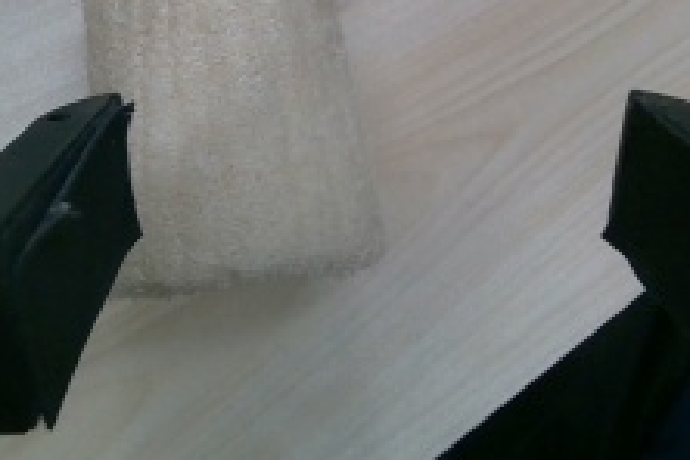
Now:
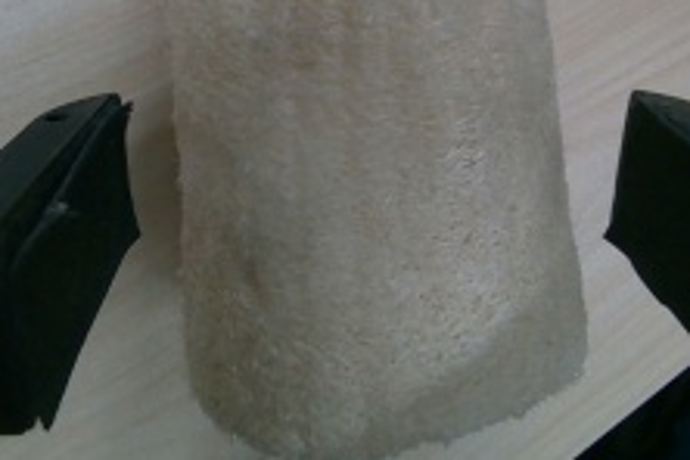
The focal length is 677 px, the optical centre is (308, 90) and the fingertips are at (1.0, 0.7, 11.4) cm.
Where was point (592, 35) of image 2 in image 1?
[445, 58]
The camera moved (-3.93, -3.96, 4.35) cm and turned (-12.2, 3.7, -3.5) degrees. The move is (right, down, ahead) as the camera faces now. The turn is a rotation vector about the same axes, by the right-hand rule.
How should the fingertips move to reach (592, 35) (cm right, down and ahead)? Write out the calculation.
Same point in image 1: (445, 58)
Lens distortion: small
Without the rotation = (445, 58) rotated by (12.2, -3.7, 3.5) degrees = (410, -82)
Shift in x = 410 - 592 = -182 px
Pixels from centre = 410 - 308 = 102 px
Depth = (focal length * move right - pixels from centre * move ahead) / shift = (677 * (-3.93) - 102 * 4.35) / (-182) = (-2660.61 - 443.7) / (-182) = -3104.31 / (-182) = 17.1 cm
Right of the camera = (x - centre x) * depth / focal length = (592 - 308) * 17.1 / 677 = 7.2 cm
Down from the camera = (y - centre y) * depth / focal length = (35 - 90) * 17.1 / 677 = -1.4 cm
Offset = (right, down, depth) - fingertips = (7.2, -1.4, 17.1) - (1.0, 0.7, 11.4) = (6.2, -2.1, 5.7) cm
Would the fingertips close on that exact spot? no
